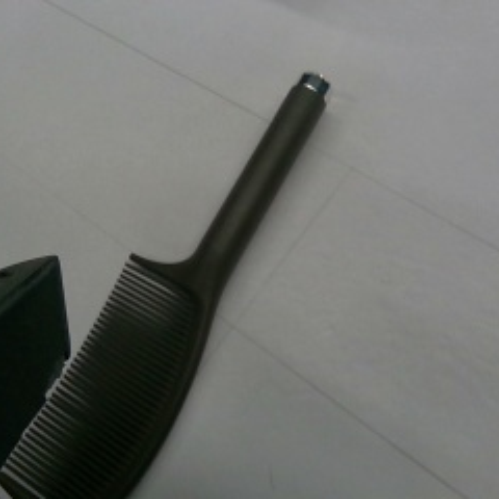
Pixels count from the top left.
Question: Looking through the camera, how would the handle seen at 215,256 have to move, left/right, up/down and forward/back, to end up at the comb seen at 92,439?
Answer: Left 4.8 cm, down 7.3 cm, back 1.2 cm.

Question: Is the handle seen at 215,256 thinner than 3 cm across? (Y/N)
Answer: Y.

